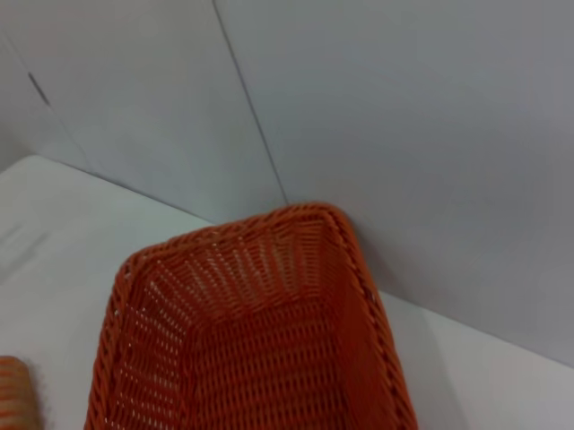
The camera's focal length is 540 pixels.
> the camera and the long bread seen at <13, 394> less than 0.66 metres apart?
Yes
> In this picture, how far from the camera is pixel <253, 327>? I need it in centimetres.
47.5 centimetres
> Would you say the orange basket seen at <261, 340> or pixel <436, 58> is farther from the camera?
The orange basket seen at <261, 340>
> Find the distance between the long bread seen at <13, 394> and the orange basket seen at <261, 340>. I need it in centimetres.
21.7 centimetres
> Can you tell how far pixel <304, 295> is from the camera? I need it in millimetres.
476 millimetres
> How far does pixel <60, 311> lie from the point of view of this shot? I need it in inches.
22.5 inches
